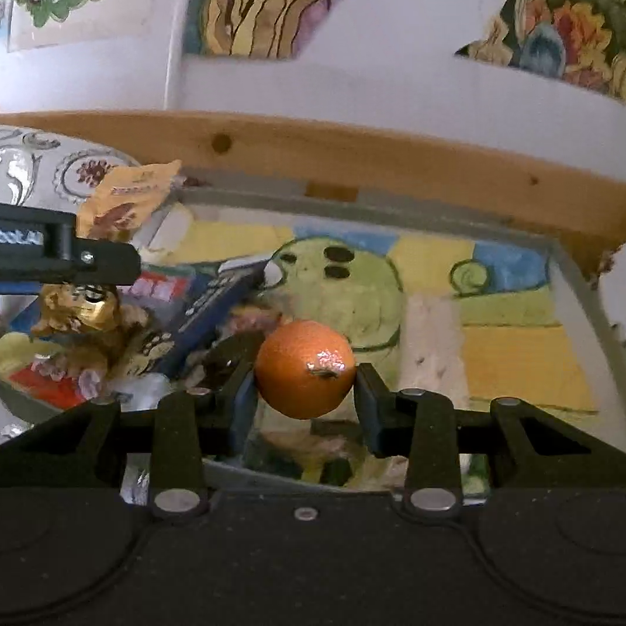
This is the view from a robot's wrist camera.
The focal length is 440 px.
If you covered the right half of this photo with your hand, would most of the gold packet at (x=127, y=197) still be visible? yes
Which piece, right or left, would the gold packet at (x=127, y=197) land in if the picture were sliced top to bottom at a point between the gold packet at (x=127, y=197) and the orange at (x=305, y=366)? left
